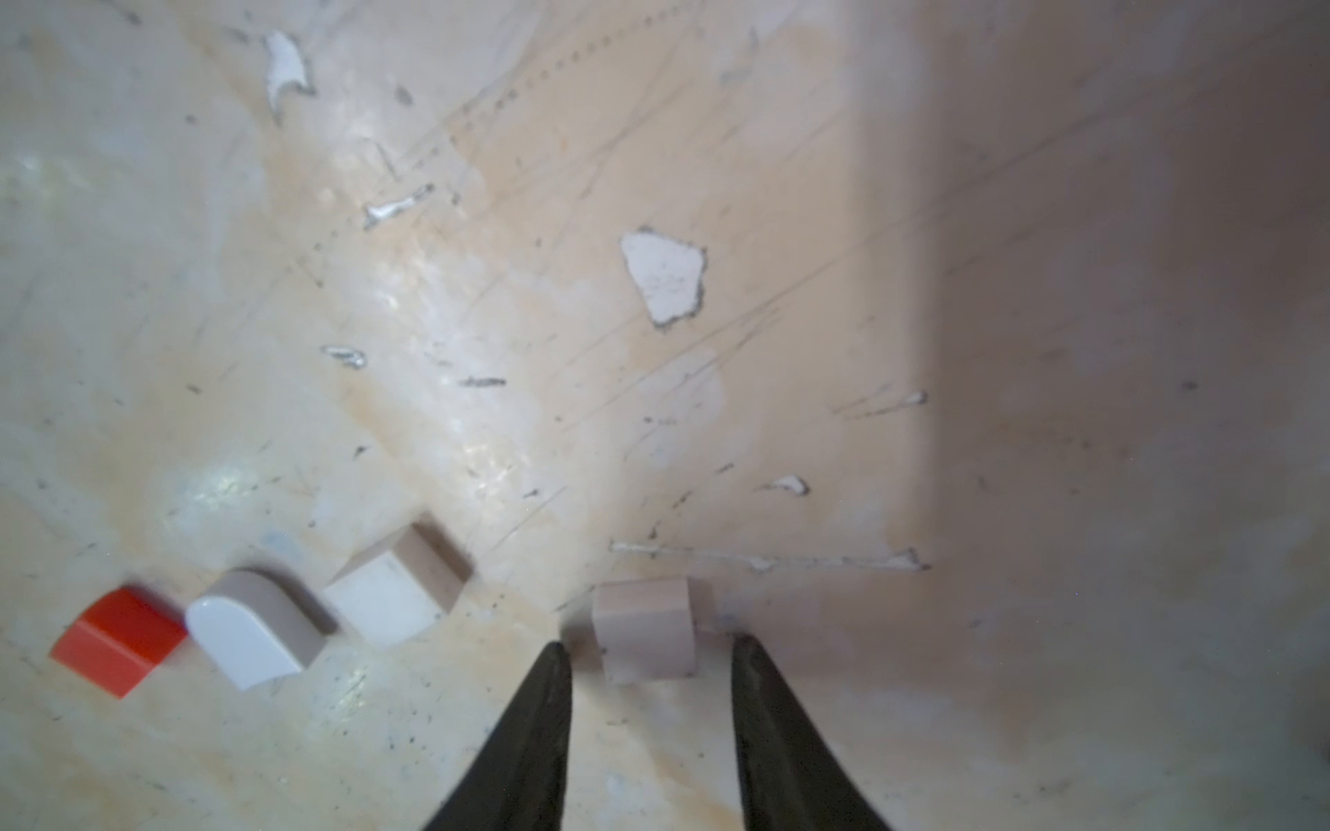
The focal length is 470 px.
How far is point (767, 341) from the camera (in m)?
0.072
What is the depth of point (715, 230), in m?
0.066
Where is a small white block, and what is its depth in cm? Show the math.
Pixel: (395, 590)
Opposite edges: (361, 553), (428, 626)
Size in pixels = sqrt((428 - 361)^2 + (626 - 553)^2) = 99 px
Physical size: about 1.7 cm
Distance = focal length * physical size / size in pixels = 470 * 1.7 / 99 = 8.1 cm
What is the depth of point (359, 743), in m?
0.112
